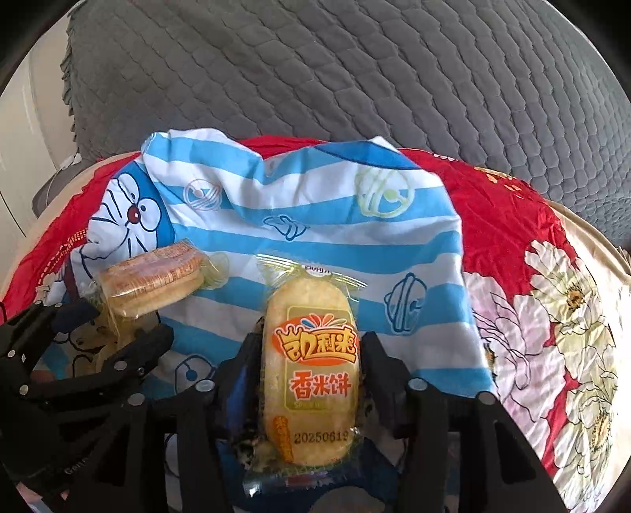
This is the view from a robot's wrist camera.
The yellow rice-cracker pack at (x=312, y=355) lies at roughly 87 millimetres from the camera.
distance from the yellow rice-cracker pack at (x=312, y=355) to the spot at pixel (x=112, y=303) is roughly 121 millimetres
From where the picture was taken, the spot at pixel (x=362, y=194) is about 146 millimetres away.
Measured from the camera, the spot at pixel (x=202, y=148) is 166 millimetres away.
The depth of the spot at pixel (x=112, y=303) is 106 millimetres.
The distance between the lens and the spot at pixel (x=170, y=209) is 193 millimetres.
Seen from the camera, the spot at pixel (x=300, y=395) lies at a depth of 80 millimetres.
